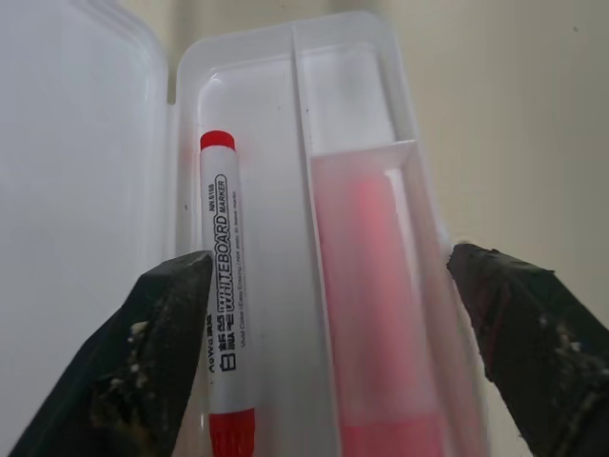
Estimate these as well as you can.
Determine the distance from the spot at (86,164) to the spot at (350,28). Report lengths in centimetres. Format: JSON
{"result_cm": 11.4}
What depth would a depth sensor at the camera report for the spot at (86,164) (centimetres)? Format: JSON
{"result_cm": 11.5}
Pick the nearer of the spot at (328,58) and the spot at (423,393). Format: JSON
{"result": "spot at (423,393)"}
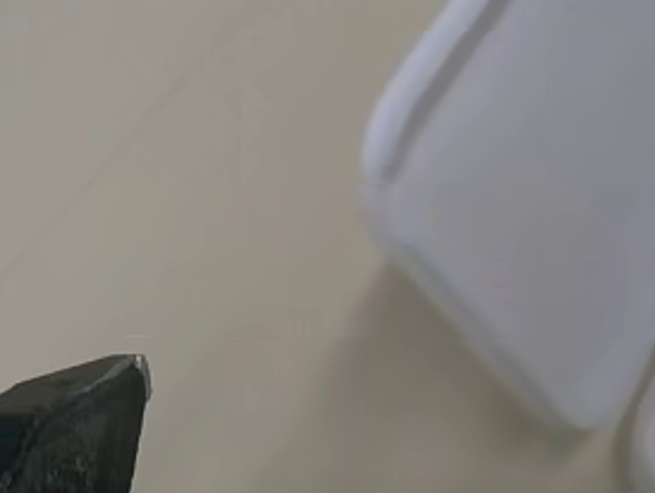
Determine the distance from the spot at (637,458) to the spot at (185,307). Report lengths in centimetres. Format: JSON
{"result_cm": 12.4}
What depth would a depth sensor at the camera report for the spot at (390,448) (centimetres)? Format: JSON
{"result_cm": 22.1}
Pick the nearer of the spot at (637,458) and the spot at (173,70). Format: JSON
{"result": "spot at (637,458)"}
